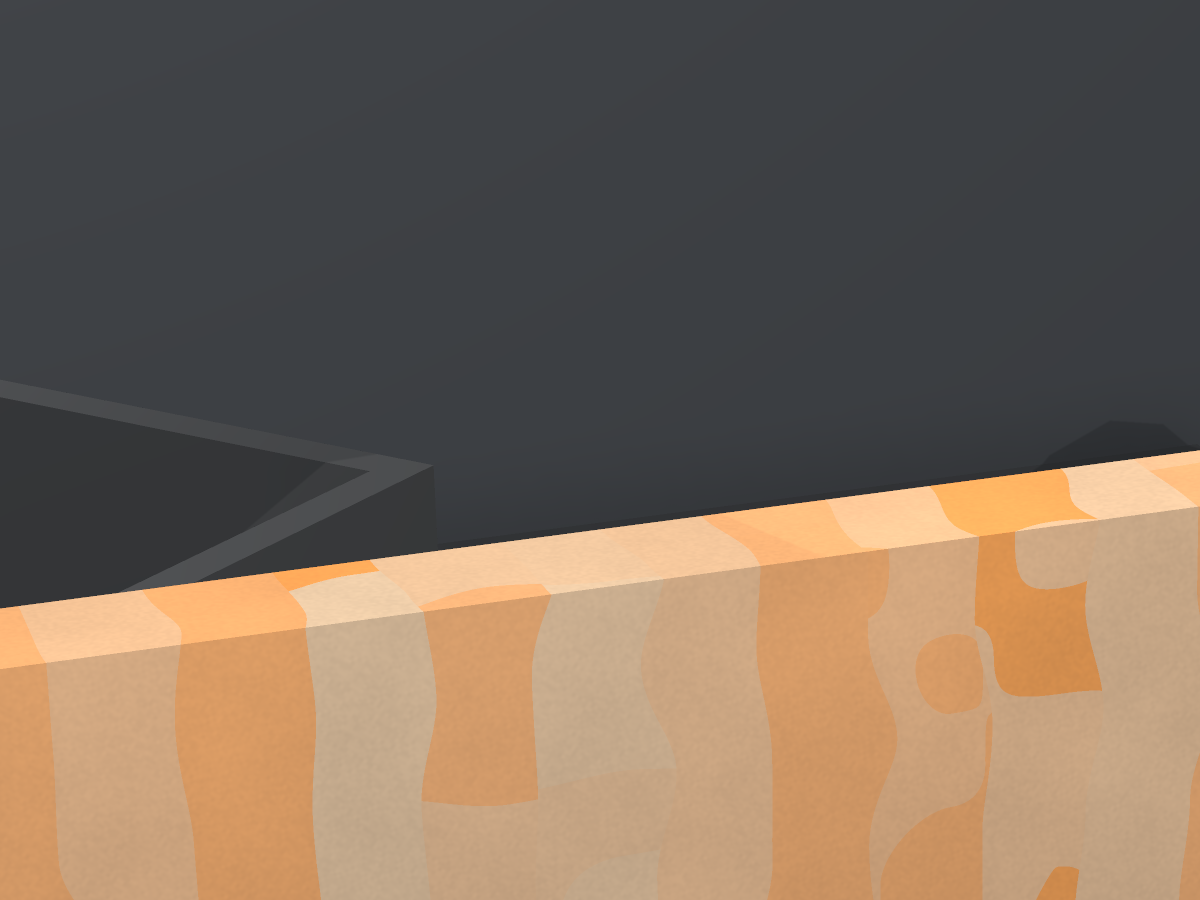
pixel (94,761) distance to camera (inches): 19.4
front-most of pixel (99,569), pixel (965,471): pixel (99,569)
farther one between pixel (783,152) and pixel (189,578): pixel (783,152)
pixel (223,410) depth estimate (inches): 64.5
